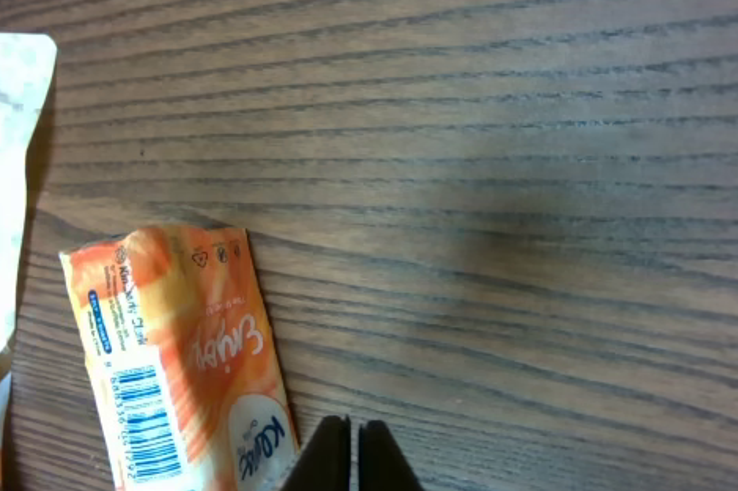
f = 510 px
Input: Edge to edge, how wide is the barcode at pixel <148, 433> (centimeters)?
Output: About 1.2 centimeters across.
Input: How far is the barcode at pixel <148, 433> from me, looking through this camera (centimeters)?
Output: Around 11.8 centimeters.
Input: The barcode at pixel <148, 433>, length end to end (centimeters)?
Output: Somewhere around 2.7 centimeters.
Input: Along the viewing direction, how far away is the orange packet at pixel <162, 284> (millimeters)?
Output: Approximately 118 millimeters.
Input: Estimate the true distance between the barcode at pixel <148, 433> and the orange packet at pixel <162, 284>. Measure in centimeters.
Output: Around 3.5 centimeters, point to point.
